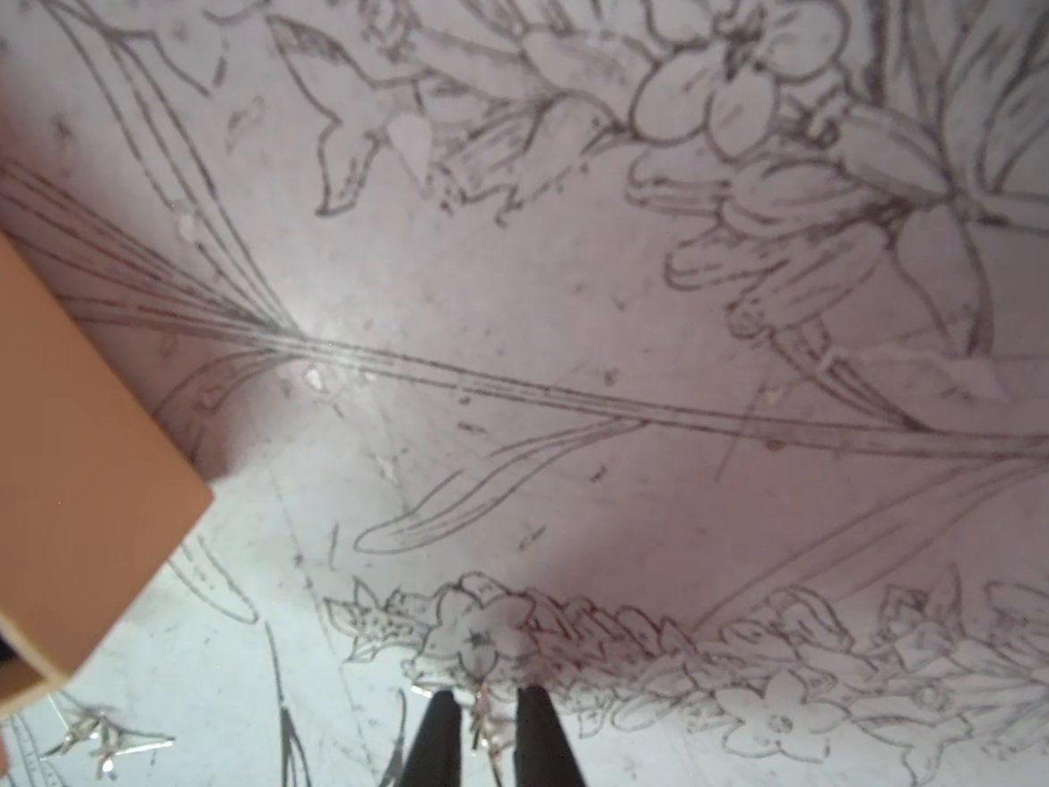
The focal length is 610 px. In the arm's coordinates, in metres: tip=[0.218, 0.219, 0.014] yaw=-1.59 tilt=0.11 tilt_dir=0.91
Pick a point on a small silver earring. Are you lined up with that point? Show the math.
Small silver earring: at (482, 725)
Going straight down, the gripper lands at: (494, 678)
Offset right in the image ≈ -0.002 m
Offset up in the image ≈ -0.011 m
Image right, in the arm's axes = (cos(yaw), sin(yaw)) = (cos(-1.59), sin(-1.59)) = (-0.019, -1.000)
Image up, in the arm's axes = (-sin(yaw), cos(yaw)) = (1.000, -0.019)
Move = offset right · image right + offset up · image up = -0.002 · (-0.019, -1.000) + (-0.011) · (1.000, -0.019) = (-0.011, 0.002) m
Target = tip + move = (0.218, 0.219) + (-0.011, 0.002) = (0.207, 0.221) m
Length of the move = √((-0.011)² + 0.002²) = 0.011 m
Lined up (within 0.02 m)? 0.011 < 0.02, so yes
